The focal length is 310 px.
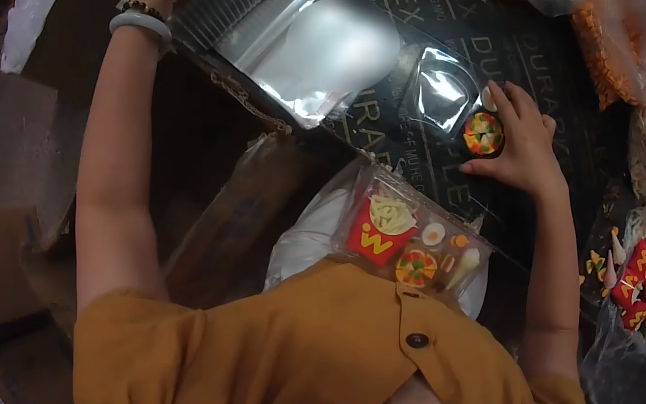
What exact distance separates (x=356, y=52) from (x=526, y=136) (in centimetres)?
24.7

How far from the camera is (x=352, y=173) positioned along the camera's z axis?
488 mm

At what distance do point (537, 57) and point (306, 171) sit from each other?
450mm

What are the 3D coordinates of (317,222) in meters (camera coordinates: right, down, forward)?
(-0.008, 0.033, 0.501)

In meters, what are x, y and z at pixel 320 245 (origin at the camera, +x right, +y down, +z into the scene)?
(-0.003, 0.067, 0.465)

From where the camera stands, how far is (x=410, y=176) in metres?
0.379

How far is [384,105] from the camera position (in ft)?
1.241

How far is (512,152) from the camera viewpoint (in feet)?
1.028

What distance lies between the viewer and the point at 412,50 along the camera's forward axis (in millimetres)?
370

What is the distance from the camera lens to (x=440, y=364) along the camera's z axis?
215 millimetres

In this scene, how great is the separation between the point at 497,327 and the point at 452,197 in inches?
17.76

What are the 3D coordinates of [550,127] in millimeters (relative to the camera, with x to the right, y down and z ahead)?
(291, -87, 301)

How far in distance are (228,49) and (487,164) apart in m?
0.388

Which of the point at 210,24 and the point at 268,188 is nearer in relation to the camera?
the point at 210,24

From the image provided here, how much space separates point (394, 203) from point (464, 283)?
6.30 inches

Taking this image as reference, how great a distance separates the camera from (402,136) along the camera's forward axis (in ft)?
1.246

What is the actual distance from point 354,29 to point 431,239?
0.306 meters

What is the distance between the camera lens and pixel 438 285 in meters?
0.392

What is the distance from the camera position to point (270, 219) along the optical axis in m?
0.568
